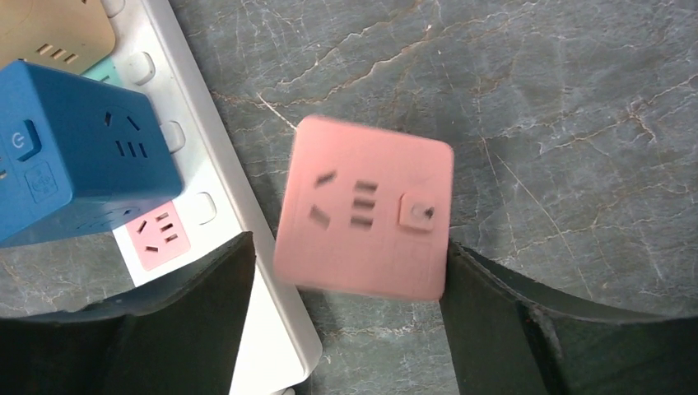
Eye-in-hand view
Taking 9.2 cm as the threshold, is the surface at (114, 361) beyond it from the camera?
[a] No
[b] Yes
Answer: a
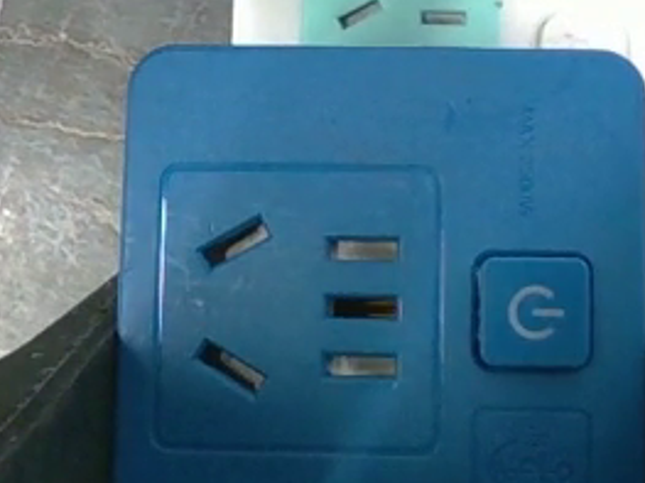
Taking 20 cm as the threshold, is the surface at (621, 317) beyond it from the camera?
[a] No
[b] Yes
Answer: a
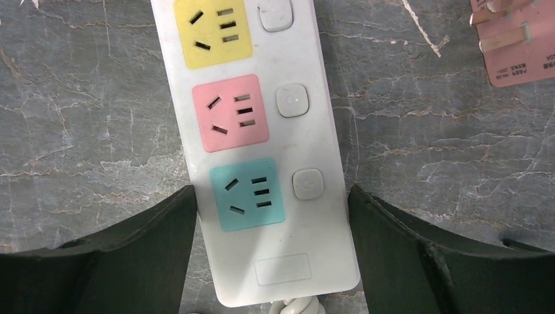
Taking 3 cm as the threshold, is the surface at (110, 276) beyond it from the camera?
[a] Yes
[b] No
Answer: a
